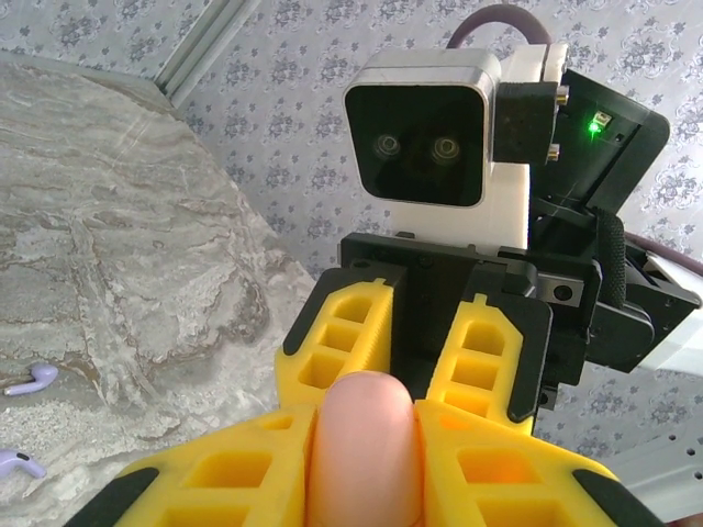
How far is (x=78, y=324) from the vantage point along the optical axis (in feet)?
1.165

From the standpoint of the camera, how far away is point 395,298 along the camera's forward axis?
0.152 metres

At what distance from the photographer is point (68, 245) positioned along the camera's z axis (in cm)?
39.3

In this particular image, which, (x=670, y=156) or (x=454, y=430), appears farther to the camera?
(x=670, y=156)

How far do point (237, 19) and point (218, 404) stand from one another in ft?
2.017

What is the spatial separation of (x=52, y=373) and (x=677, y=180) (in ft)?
2.420

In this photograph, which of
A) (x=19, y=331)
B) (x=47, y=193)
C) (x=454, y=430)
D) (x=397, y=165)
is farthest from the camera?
(x=47, y=193)

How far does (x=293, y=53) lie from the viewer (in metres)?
0.699

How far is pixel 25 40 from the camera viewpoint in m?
0.516

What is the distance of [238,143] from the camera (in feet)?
2.508

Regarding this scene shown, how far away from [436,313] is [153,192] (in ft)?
1.561

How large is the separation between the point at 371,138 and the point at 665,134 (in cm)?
14.4

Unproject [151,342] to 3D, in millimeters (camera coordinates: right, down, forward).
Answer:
(-191, 72, 399)

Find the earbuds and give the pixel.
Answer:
(42, 376)

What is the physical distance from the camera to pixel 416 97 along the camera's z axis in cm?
12.2

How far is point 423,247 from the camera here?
156 millimetres

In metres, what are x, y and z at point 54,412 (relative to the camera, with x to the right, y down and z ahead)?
(-0.215, 0.105, 0.303)

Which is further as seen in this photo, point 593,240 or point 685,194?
point 685,194
